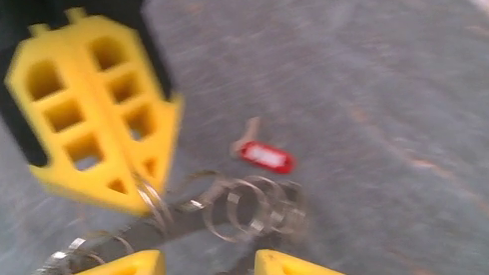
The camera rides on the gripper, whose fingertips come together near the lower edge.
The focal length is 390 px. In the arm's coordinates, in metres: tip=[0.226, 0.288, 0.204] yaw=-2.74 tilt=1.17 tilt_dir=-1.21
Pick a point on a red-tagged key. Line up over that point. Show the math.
Red-tagged key: pixel (262, 155)
Where the gripper would land: below the image
Offset right in the image ≈ 0.066 m
Offset up in the image ≈ 0.173 m
Image right, in the arm's axes = (cos(yaw), sin(yaw)) = (cos(-2.74), sin(-2.74)) = (-0.920, -0.391)
Image up, in the arm's axes = (-sin(yaw), cos(yaw)) = (0.391, -0.920)
Move = offset right * image right + offset up * image up = 0.066 * (-0.920, -0.391) + 0.173 * (0.391, -0.920) = (0.007, -0.185) m
Target = tip + move = (0.226, 0.288) + (0.007, -0.185) = (0.233, 0.103) m
Distance to move = sqrt(0.007^2 + (-0.185)^2) = 0.185 m
Lined up already (within 0.02 m)? 0.185 >= 0.02, so no
